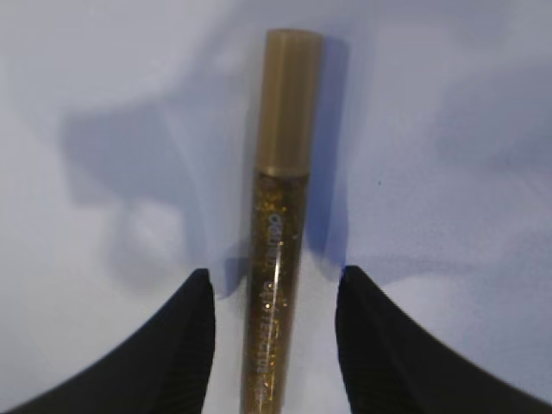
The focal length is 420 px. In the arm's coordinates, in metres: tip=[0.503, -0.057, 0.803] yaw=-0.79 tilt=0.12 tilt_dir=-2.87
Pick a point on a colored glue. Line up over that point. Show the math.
Colored glue: pixel (280, 216)
Where the gripper would land: (273, 279)
Gap right in the image ≈ 0.001 m
Gap up in the image ≈ 0.023 m
Image right, in the arm's axes = (cos(yaw), sin(yaw)) = (cos(-0.79), sin(-0.79)) = (0.704, -0.710)
Image up, in the arm's axes = (-sin(yaw), cos(yaw)) = (0.710, 0.704)
Move = gap right × image right + gap up × image up = 0.001 × (0.704, -0.710) + 0.023 × (0.710, 0.704) = (0.017, 0.015) m
Target = tip + move = (0.503, -0.057) + (0.017, 0.015) = (0.520, -0.042) m
Length of the move = √(0.017² + 0.015²) = 0.023 m
Lined up to begin with (within 0.02 m)? 0.023 ≥ 0.02, so no
